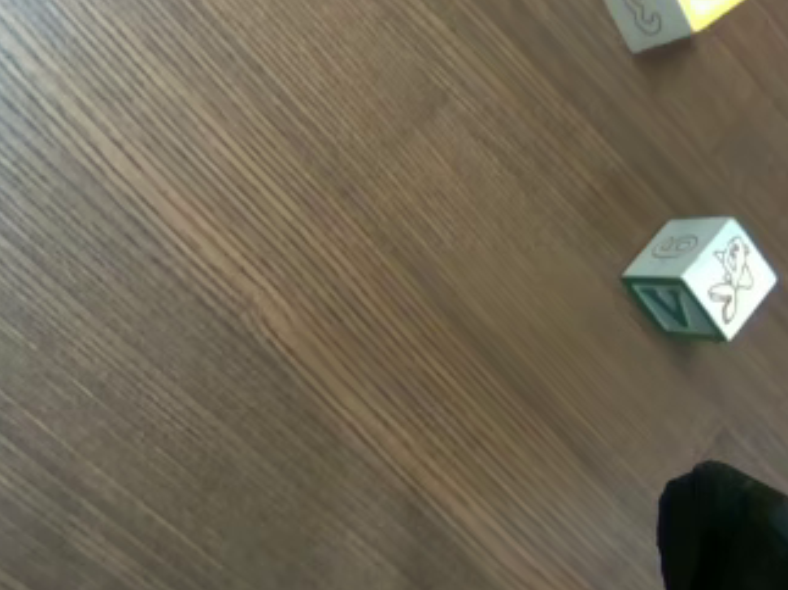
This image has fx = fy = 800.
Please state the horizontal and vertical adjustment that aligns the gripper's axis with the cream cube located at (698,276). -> 130 millimetres right / 55 millimetres down
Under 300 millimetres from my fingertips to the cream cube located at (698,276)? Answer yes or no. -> Yes
